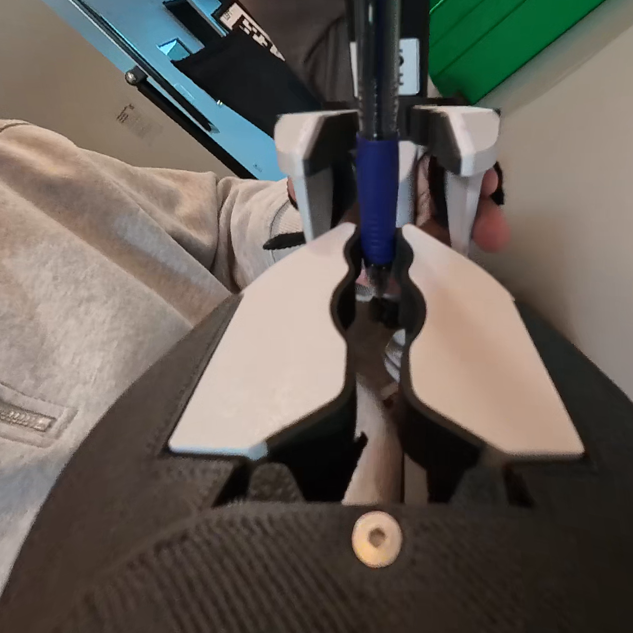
3D distance between the surface at x=617, y=321 and the surface at x=593, y=220: 67 millimeters
larger camera distance the surface at x=593, y=220 or the surface at x=450, y=154: the surface at x=593, y=220
the surface at x=616, y=266 range from camera: 167 millimeters
more distant: the surface at x=617, y=321 or the surface at x=134, y=438: the surface at x=617, y=321
